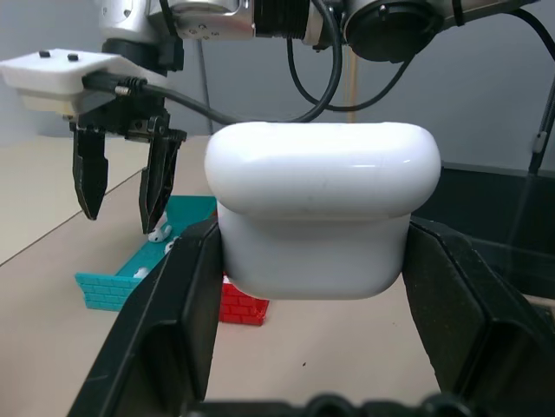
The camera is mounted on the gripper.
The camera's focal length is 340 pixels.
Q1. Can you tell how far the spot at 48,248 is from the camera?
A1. 37.8 cm.

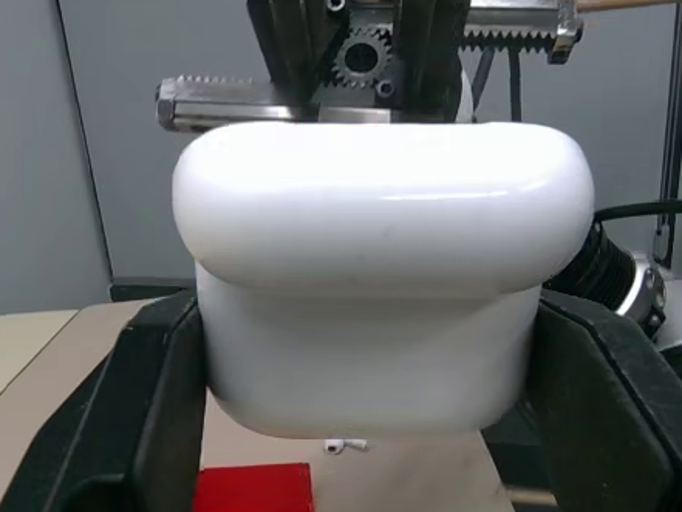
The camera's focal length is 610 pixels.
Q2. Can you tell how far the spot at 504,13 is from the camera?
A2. 15.3 cm.

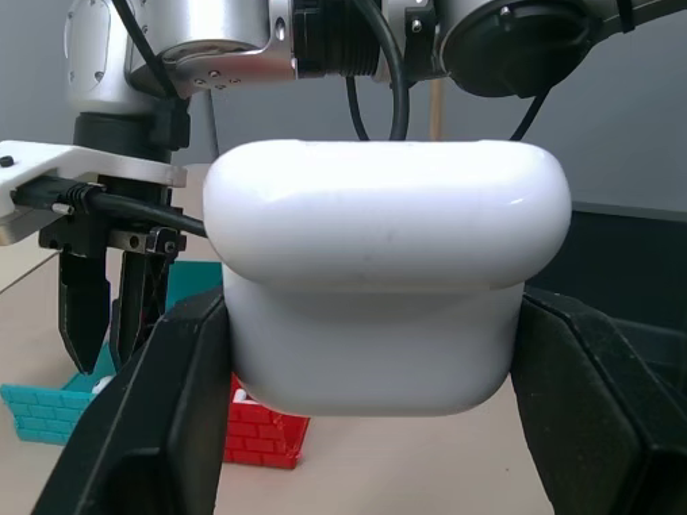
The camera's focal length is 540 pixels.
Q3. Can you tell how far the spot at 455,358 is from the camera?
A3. 8.6 cm.

